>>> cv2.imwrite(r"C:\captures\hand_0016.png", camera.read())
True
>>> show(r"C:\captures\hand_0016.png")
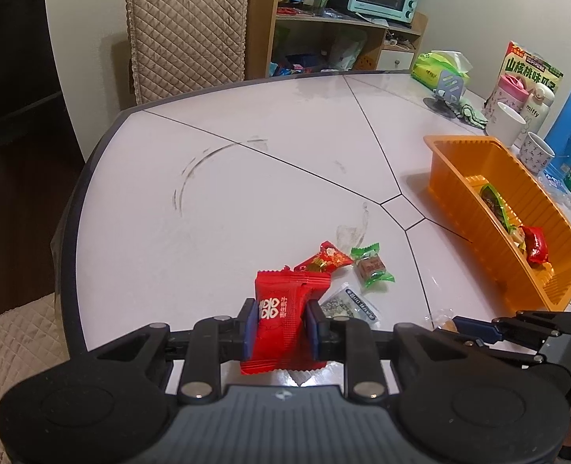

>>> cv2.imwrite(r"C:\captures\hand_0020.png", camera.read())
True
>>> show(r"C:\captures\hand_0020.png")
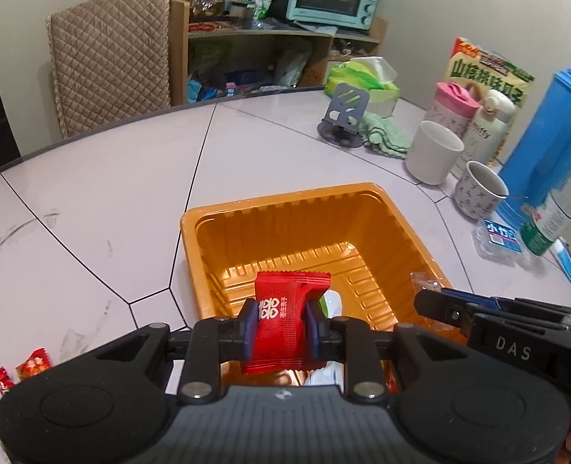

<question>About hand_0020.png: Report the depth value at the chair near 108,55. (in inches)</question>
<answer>The chair near 108,55 is at a depth of 28.5 inches.</answer>
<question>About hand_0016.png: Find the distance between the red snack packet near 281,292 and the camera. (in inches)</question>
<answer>The camera sees the red snack packet near 281,292 at a depth of 6.0 inches.</answer>
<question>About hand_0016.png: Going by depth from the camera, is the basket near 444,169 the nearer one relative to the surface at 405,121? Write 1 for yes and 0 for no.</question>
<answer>1</answer>
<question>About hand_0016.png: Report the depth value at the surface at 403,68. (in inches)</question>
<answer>The surface at 403,68 sits 50.3 inches from the camera.</answer>
